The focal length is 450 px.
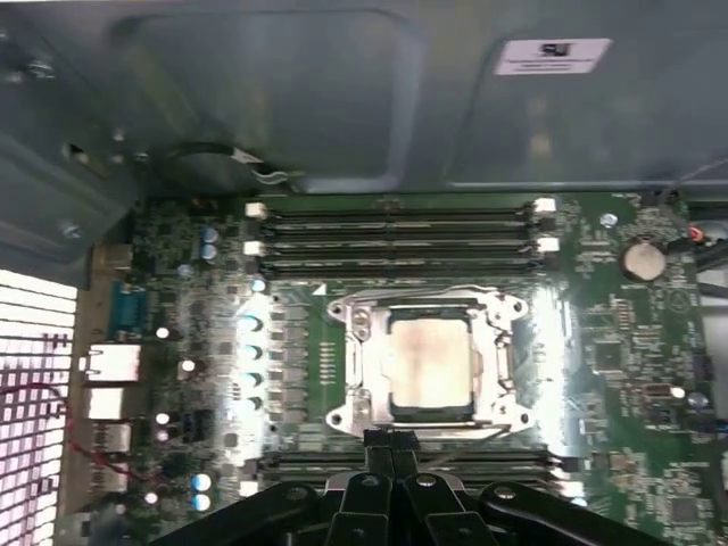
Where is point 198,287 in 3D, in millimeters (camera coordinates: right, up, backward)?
(-90, -5, -244)

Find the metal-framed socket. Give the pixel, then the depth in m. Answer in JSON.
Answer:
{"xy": [352, 374], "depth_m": 0.230}

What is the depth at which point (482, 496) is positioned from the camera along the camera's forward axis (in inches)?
4.24

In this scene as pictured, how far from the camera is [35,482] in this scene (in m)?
0.18

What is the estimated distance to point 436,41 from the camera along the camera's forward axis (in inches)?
5.26

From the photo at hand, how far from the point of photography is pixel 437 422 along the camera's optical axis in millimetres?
224

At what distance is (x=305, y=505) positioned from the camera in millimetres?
105

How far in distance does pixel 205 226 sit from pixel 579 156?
196 mm

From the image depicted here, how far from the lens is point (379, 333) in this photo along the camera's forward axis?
0.23 m

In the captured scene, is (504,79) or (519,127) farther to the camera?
(519,127)

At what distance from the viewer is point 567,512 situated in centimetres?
9.9

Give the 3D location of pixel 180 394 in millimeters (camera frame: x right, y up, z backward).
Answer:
(-96, -60, -234)

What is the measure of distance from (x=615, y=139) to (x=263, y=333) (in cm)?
19.1

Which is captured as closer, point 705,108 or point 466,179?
point 705,108

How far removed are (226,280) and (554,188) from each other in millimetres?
185

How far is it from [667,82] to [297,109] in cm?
13.1

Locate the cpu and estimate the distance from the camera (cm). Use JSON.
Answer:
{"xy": [430, 361], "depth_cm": 22.5}

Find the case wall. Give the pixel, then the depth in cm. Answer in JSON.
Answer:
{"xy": [286, 90], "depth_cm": 16.1}

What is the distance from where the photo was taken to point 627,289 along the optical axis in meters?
0.24

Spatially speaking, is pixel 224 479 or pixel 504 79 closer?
pixel 504 79
